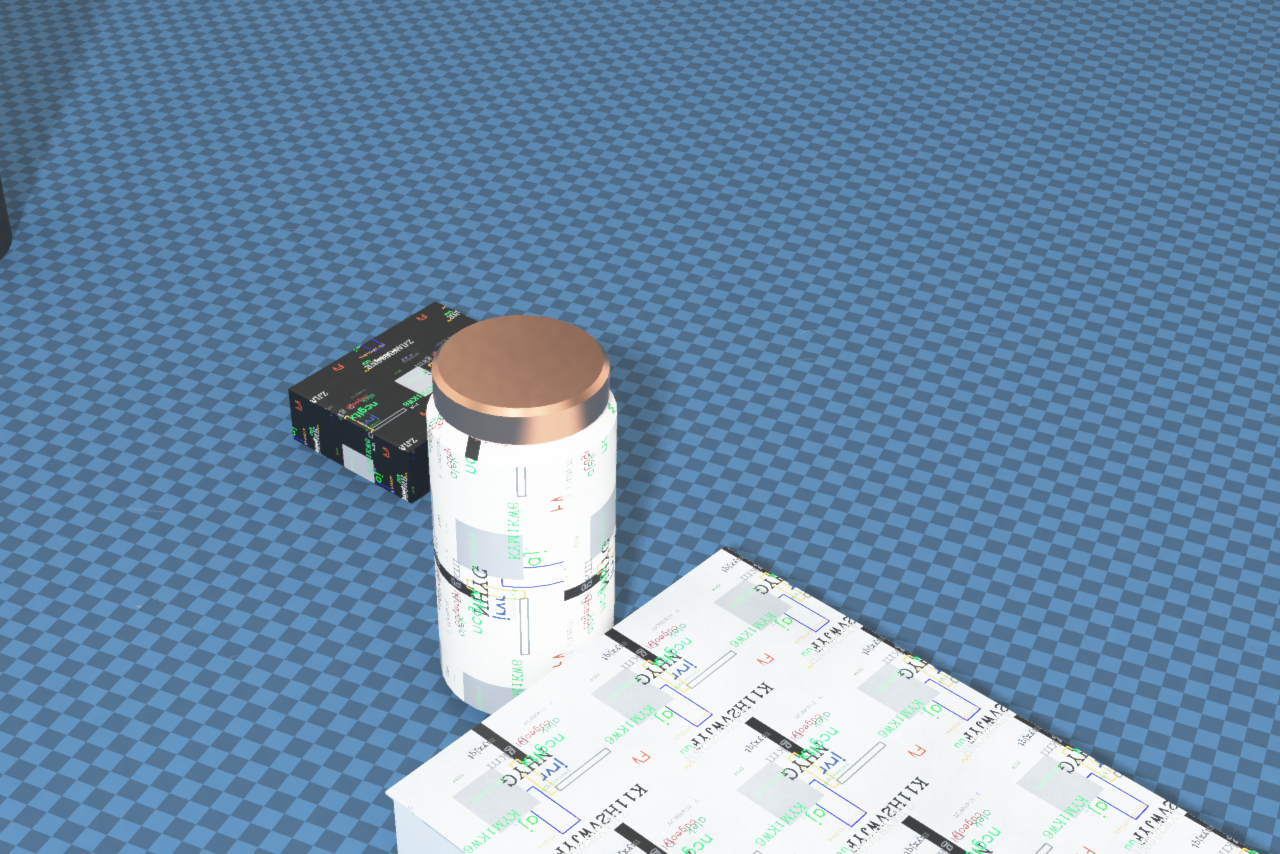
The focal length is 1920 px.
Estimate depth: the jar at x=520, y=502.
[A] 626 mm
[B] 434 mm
[A]
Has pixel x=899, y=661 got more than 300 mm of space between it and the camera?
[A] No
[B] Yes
[B]
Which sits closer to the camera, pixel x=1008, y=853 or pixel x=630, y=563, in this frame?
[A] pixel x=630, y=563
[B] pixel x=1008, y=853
[B]
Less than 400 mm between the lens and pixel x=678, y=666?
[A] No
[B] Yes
[A]
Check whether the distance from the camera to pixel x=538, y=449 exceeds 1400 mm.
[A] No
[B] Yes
[A]
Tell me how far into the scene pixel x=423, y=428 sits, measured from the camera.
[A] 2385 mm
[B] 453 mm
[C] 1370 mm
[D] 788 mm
[D]
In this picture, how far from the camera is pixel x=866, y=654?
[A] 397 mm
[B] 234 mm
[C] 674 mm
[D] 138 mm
[C]
